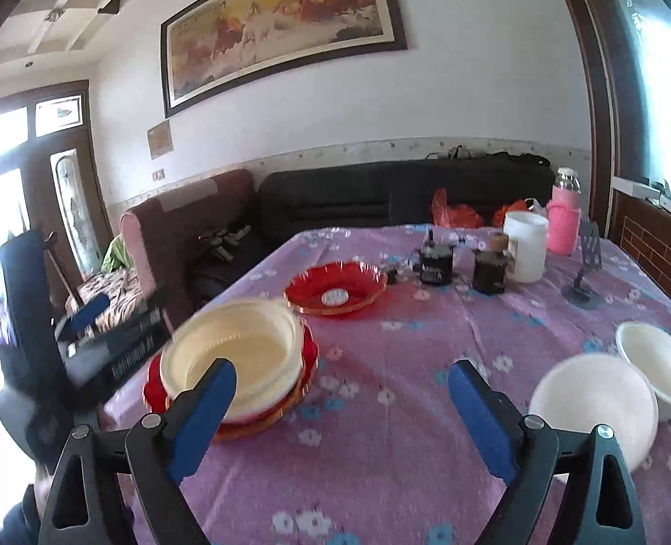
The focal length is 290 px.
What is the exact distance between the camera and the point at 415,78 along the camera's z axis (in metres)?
1.341

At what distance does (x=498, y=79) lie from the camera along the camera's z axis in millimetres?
1188

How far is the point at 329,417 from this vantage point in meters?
0.253

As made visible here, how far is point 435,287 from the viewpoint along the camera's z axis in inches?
17.53

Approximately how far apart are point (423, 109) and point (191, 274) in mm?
1576

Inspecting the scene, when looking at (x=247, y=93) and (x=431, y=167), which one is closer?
(x=431, y=167)

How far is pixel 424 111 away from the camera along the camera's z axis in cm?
142.1

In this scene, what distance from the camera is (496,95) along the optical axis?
1.238 meters

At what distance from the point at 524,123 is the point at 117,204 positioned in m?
3.669

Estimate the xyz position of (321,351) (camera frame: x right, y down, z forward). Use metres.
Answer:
(-0.017, 0.098, 0.343)

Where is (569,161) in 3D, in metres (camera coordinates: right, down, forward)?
(1.462, -0.718, 1.230)

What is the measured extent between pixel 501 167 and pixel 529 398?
1.412 meters

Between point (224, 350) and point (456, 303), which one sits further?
point (456, 303)

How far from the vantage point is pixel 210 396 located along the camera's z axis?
0.089 m

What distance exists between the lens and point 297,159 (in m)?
1.752

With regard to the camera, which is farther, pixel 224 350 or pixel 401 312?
pixel 401 312

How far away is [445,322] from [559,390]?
7.36 inches

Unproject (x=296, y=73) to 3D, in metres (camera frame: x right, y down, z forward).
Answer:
(-0.255, -1.277, 1.487)

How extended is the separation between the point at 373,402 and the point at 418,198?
4.239 feet

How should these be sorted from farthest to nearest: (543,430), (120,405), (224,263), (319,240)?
(224,263) → (319,240) → (120,405) → (543,430)

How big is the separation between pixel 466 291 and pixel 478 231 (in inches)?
10.66

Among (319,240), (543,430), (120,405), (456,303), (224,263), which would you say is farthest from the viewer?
(224,263)

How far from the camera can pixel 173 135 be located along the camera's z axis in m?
1.883
